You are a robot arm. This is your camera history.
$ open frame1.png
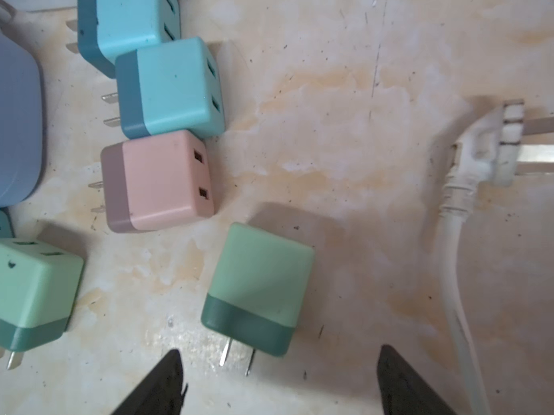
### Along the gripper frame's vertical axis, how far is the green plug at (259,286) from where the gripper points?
Up by 1.0 cm

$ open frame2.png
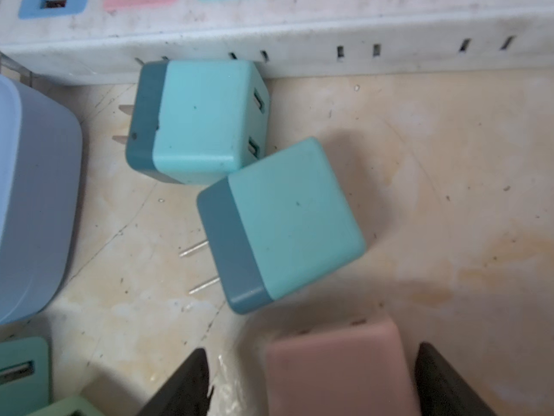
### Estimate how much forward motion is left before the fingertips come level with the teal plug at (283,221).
1.4 cm

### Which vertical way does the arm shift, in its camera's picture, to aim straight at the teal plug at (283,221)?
Up

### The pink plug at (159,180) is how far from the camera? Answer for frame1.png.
12.6 cm

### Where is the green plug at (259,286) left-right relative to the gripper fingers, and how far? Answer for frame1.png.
Left by 0.6 cm

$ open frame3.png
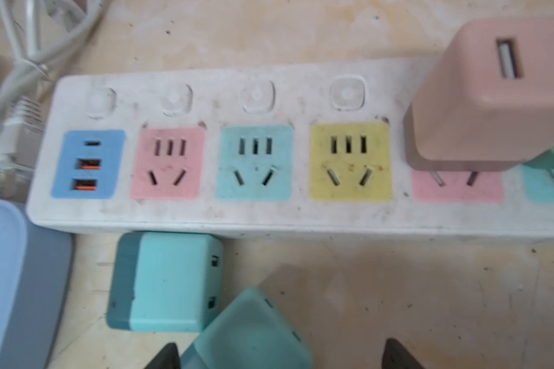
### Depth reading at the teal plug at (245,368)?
10.9 cm

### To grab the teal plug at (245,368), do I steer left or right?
Left

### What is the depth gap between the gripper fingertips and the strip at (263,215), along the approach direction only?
4.2 cm

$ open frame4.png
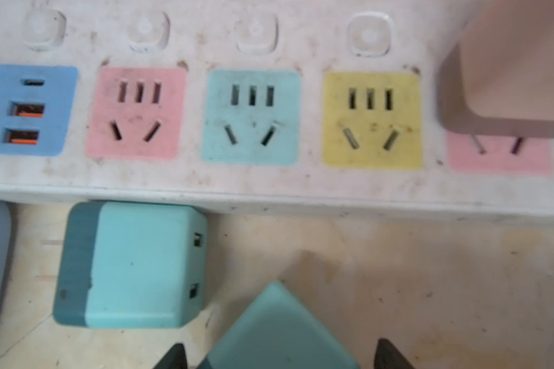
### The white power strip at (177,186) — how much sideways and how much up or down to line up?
Left by 3.3 cm, up by 5.0 cm

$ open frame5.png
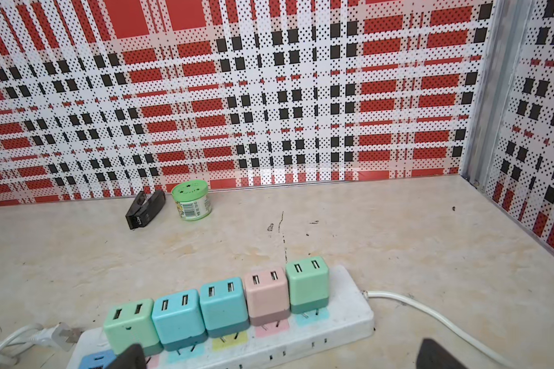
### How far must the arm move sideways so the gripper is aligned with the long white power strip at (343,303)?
Right by 7.1 cm

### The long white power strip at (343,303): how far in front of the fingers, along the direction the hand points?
14.8 cm

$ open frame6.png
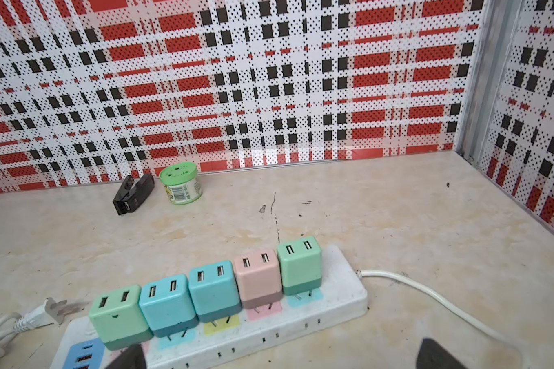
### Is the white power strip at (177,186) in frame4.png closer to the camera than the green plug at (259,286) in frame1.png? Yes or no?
Yes

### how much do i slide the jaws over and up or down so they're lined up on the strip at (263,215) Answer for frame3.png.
Left by 0.5 cm, up by 3.0 cm

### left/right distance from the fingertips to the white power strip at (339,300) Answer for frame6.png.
Right by 6.2 cm

